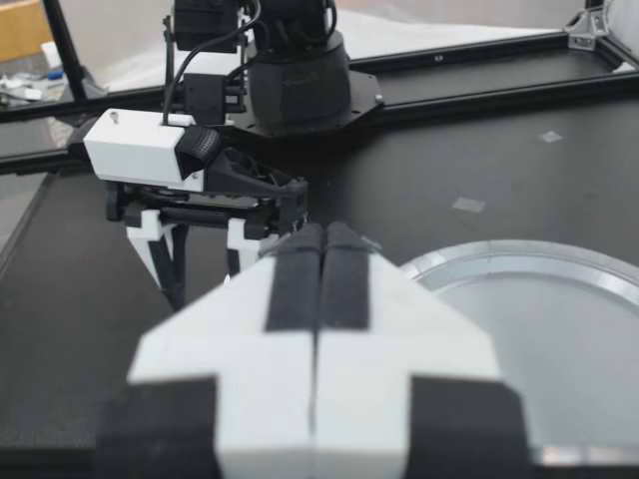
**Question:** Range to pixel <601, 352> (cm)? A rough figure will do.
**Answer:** I'd estimate 44 centimeters.

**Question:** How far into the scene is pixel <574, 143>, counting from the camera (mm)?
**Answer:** Close to 688 millimeters.

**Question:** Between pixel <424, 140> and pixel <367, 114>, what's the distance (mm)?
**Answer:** Somewhere around 81 millimeters.

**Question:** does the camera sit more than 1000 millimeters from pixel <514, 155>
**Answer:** No

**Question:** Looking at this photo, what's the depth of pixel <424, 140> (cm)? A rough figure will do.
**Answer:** The depth is 74 centimeters.

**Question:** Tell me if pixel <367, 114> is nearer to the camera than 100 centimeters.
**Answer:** Yes

